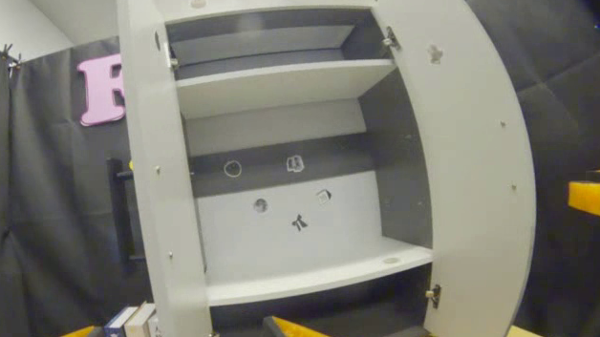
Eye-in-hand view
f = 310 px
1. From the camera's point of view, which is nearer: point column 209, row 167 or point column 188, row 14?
point column 188, row 14
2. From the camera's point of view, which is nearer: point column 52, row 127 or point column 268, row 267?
point column 268, row 267
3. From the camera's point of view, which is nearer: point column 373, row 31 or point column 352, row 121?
point column 373, row 31
